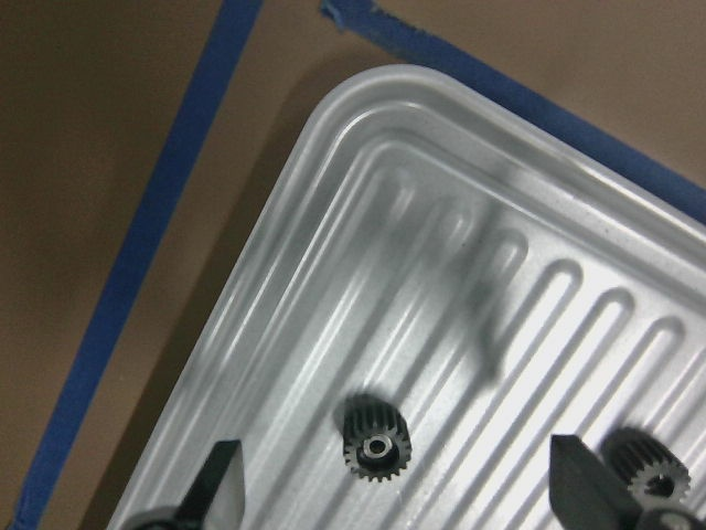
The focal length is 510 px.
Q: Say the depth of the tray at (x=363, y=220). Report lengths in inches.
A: Looks like 6.1 in.
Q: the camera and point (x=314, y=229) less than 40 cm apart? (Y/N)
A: Y
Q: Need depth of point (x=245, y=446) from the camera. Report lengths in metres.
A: It's 0.171 m away.
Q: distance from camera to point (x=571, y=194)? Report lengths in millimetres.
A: It's roughly 154 mm from the lens.
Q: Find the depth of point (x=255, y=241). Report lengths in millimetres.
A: Close to 154 mm.
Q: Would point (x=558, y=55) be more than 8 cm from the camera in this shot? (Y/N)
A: Y
